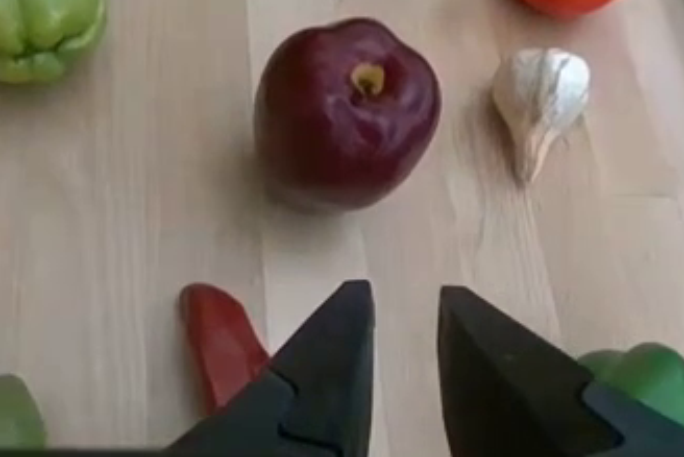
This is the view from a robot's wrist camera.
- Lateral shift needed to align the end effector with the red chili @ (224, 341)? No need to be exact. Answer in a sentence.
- Relative to the jaws, the side-to-side position of the red chili @ (224, 341) is 6 centimetres left.
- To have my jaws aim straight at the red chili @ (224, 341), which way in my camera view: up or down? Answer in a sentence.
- In the gripper's camera frame, the direction toward the red chili @ (224, 341) is down.
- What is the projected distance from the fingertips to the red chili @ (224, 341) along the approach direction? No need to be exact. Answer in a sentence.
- Moving straight along its axis, the tool tip reaches the level of the red chili @ (224, 341) after 11 centimetres.
